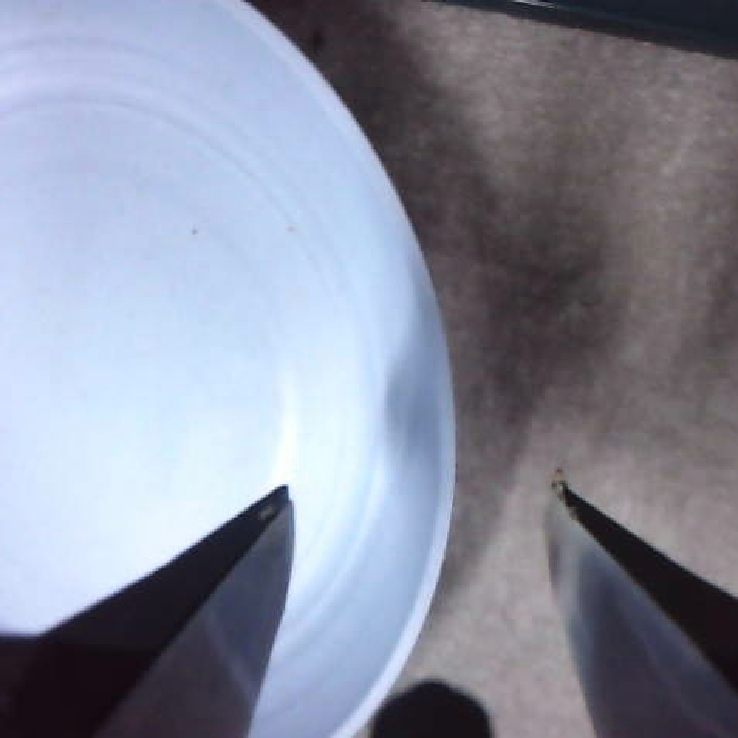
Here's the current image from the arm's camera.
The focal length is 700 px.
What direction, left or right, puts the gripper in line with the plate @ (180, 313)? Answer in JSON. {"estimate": "left"}
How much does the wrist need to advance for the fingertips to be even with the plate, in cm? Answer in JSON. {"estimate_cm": 5.5}
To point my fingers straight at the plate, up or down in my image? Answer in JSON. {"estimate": "up"}
